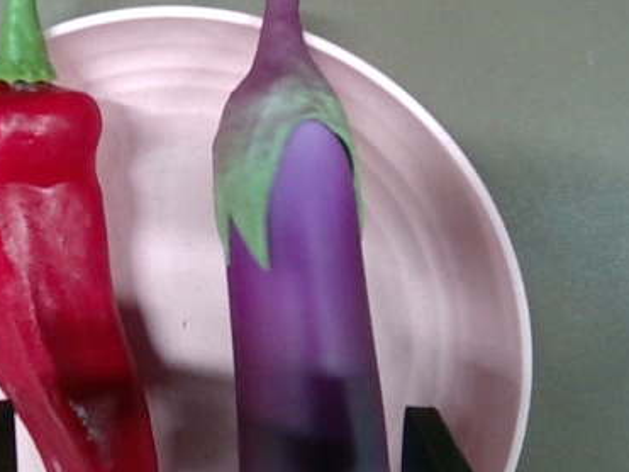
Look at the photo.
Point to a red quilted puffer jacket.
No red quilted puffer jacket visible

Along the viewing direction, how far away is the green stem at (22,26)?
16.5 centimeters

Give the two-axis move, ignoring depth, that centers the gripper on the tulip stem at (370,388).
Not in the image

